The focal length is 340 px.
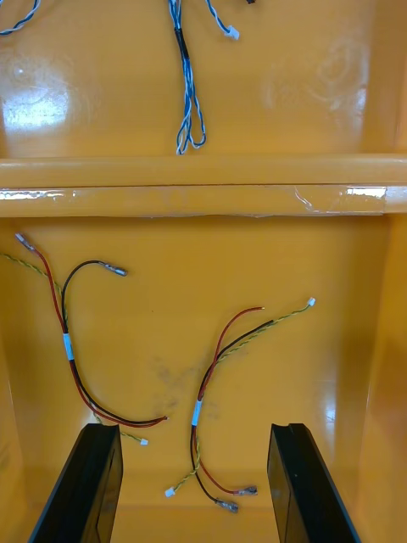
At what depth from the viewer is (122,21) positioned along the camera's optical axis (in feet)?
0.703

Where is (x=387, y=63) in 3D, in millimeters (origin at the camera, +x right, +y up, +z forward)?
(126, 137, 218)

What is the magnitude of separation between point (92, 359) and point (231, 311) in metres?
0.119

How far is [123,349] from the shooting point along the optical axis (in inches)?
10.63

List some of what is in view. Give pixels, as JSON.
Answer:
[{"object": "cable", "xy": [197, 413]}]

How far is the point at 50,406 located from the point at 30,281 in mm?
111

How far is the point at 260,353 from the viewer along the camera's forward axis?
0.883 ft

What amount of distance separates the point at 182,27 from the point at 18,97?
0.394 feet

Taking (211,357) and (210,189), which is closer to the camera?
(210,189)

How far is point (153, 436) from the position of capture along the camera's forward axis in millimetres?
289

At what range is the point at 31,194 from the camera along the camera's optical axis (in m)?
0.178

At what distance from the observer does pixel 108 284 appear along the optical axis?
10.12 inches

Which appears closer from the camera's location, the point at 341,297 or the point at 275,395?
the point at 341,297

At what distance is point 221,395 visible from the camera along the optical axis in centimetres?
27.9

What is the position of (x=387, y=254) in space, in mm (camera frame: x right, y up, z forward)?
(143, 13, 249)

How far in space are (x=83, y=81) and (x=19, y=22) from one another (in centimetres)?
5.2

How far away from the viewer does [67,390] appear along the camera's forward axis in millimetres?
280

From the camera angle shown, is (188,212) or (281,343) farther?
(281,343)
